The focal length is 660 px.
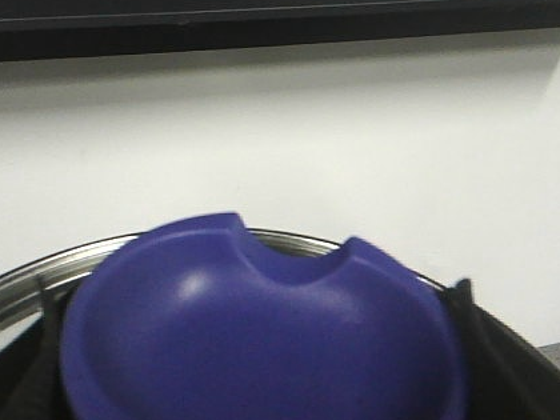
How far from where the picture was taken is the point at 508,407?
0.280ft

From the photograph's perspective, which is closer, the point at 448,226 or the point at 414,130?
the point at 414,130

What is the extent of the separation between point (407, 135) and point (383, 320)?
399 millimetres

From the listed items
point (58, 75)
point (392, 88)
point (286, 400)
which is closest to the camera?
point (286, 400)

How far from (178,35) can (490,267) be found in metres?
0.350

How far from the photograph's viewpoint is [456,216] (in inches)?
21.10

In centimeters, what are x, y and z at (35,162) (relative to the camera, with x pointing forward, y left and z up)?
(41.6, 15.6, 3.1)

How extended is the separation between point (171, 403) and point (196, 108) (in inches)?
13.90

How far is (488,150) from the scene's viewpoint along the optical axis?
0.520 m

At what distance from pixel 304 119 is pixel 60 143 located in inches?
6.52

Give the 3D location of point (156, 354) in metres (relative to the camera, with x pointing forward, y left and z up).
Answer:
(0.104, 0.019, -0.022)

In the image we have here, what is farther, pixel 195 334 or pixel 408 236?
pixel 408 236

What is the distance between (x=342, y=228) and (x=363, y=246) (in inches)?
15.47

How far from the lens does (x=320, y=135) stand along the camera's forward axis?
0.472m

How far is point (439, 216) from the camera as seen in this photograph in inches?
20.89

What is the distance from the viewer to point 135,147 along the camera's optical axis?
433 mm

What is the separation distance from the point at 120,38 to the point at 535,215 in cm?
38.2

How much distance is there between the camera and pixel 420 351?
0.342 feet

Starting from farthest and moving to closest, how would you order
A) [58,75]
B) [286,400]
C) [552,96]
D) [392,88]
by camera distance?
[552,96]
[392,88]
[58,75]
[286,400]

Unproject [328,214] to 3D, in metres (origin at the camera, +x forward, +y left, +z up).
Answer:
(0.499, -0.037, -0.003)

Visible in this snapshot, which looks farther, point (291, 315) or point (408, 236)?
point (408, 236)

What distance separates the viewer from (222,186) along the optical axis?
1.521 feet

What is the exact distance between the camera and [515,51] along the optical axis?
493mm
